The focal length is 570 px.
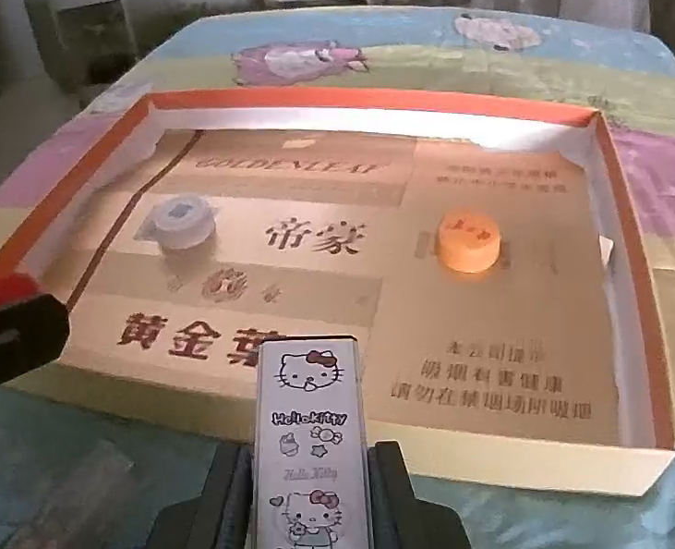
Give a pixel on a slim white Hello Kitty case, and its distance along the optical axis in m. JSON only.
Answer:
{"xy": [314, 500], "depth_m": 0.108}

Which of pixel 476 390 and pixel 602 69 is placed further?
pixel 602 69

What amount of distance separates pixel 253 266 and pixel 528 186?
155 millimetres

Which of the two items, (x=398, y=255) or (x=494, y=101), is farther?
(x=494, y=101)

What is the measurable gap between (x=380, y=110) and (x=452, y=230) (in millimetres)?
122

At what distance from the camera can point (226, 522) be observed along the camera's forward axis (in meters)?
0.086

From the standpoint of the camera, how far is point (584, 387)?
0.672 ft

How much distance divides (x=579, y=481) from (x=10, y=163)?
6.979ft

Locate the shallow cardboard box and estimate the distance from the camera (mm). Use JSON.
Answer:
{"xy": [632, 287], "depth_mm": 220}

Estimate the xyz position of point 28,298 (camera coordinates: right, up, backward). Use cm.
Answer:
(-8.2, -0.6, -13.5)

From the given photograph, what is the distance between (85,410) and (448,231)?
176 mm

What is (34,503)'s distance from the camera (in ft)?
0.605

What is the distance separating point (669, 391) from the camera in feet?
0.536

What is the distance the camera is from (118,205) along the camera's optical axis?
31.2cm

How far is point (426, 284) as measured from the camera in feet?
0.819

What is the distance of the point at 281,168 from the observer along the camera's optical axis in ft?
1.090

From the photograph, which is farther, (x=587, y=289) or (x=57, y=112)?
(x=57, y=112)

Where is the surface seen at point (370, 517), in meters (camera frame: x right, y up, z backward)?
(0.007, -0.047, -0.105)

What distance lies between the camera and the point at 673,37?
1.257 metres
